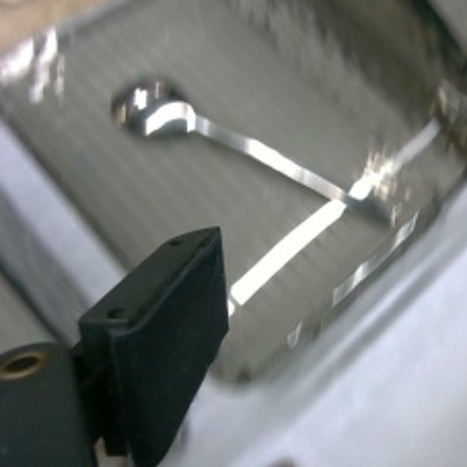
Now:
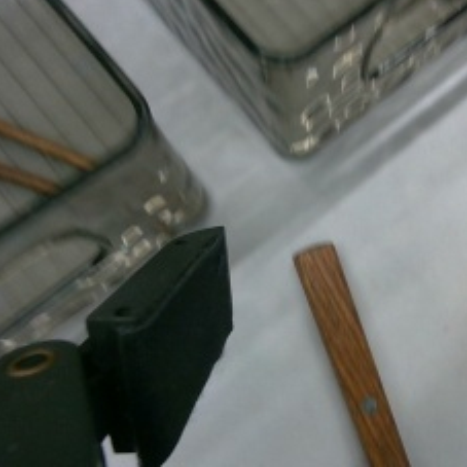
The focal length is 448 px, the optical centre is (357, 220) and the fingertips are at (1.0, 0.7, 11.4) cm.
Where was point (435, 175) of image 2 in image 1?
[382, 384]
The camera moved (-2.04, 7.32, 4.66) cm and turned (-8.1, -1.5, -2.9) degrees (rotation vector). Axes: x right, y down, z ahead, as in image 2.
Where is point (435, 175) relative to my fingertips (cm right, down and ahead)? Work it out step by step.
Same point in image 1: (382, 384)
Lens distortion: small
Without the rotation = (382, 384) rotated by (8.1, 1.5, 2.9) degrees = (386, 317)
Parallax in y = 317 - 175 = 142 px
Pixels from centre = 317 - 220 = 97 px
Depth = (focal length * move down - pixels from centre * move ahead) / parallax = (448 * 7.32 - 97 * 4.66) / 142 = (3279.36 - 452.02) / 142 = 2827.34 / 142 = 19.9 cm
Right of the camera = (x - centre x) * depth / focal length = (435 - 357) * 19.9 / 448 = 3.5 cm
Down from the camera = (y - centre y) * depth / focal length = (175 - 220) * 19.9 / 448 = -2.0 cm
Offset = (right, down, depth) - fingertips = (3.5, -2.0, 19.9) - (1.0, 0.7, 11.4) = (2.5, -2.7, 8.5) cm
Between the fingers? no
